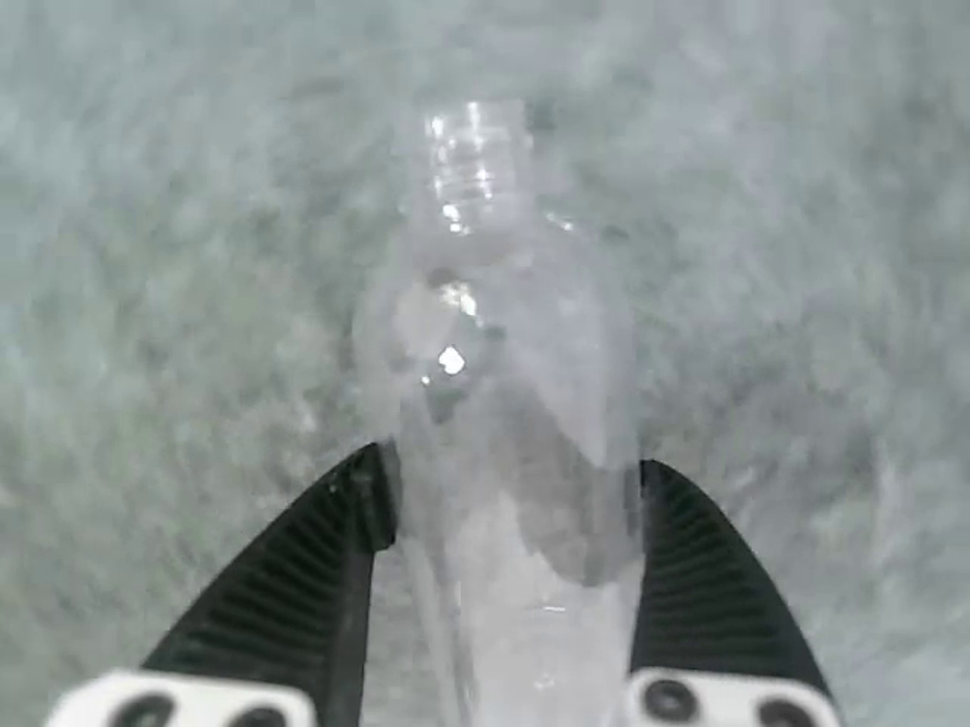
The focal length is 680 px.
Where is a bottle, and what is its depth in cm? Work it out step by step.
Pixel: (493, 347)
Edge pixels: (374, 423), (633, 408)
Apparent size = √((633 - 374)² + (423 - 408)²) = 259 px
True size ≈ 5.0 cm
Depth = focal length × true size / apparent size = 680 × 5.0 / 259 = 13.1 cm
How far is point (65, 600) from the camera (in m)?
0.150
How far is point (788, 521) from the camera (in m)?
0.149
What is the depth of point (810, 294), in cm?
12.9
